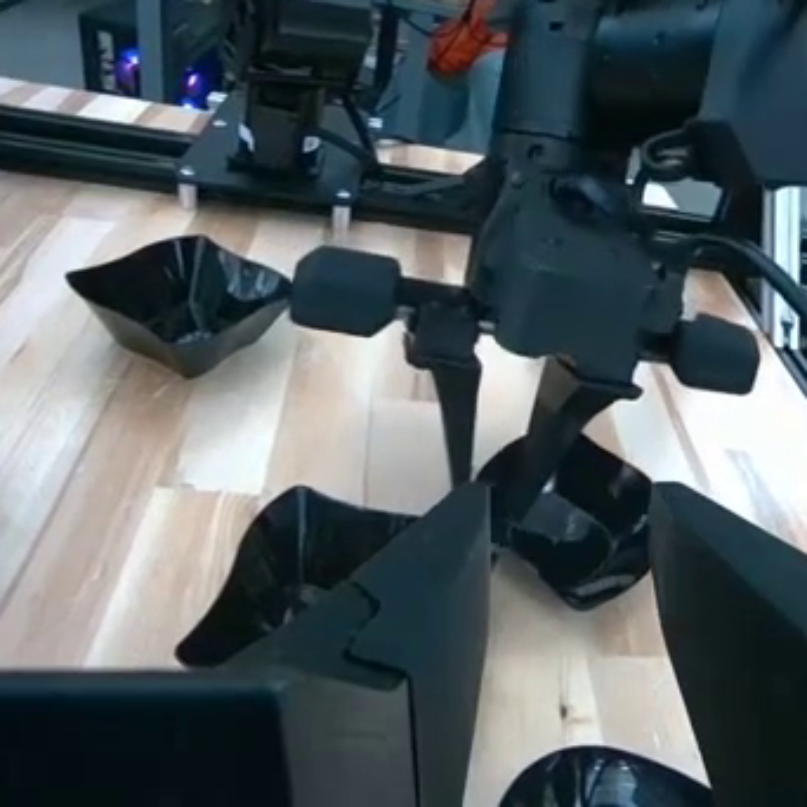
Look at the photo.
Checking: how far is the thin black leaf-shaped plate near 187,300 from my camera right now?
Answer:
About 41.5cm
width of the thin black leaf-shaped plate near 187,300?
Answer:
About 8.4cm
